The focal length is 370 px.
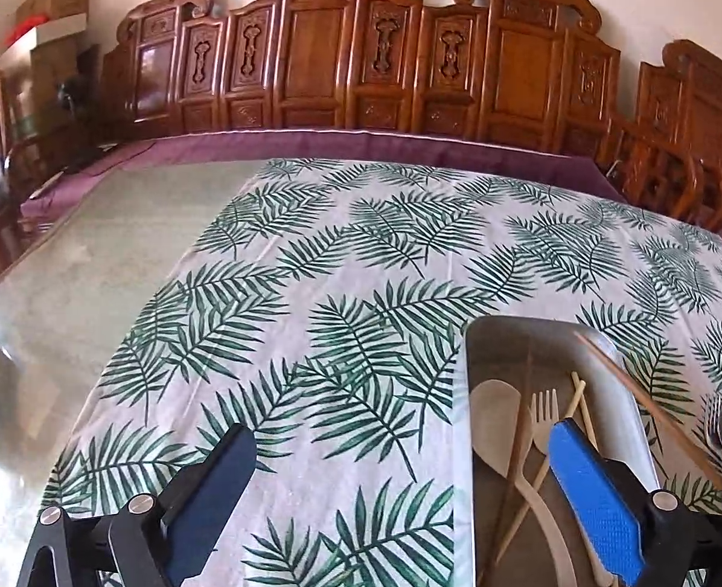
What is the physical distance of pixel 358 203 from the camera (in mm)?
488

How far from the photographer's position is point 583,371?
0.835 ft

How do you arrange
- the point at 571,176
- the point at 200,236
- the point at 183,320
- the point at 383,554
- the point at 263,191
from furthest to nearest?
the point at 571,176 > the point at 263,191 > the point at 200,236 > the point at 183,320 > the point at 383,554

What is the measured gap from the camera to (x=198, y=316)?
0.323m

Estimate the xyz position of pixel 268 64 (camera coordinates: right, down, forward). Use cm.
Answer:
(-34.3, -80.3, 110.3)

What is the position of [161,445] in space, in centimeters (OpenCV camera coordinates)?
(-14.7, 10.4, 22.3)

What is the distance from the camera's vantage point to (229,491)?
0.089 meters

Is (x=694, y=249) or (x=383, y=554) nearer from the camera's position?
(x=383, y=554)

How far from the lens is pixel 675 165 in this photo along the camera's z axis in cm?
61.8

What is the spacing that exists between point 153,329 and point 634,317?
19.39 inches

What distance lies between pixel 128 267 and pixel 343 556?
39.7cm

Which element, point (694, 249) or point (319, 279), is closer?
point (319, 279)

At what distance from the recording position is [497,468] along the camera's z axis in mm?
197

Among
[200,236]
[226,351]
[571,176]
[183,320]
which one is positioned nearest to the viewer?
[226,351]

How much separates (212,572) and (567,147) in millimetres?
1353

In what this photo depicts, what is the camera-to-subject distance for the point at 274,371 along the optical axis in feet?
0.913

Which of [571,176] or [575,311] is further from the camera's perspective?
[571,176]

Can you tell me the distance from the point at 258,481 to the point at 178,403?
0.093 meters

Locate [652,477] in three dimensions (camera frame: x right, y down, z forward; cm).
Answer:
(16.7, 10.5, 14.5)

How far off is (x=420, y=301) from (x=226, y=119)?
1224 mm

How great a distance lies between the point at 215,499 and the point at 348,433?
0.538 ft

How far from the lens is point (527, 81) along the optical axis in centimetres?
98.1

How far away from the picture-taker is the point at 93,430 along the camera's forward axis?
0.227 meters
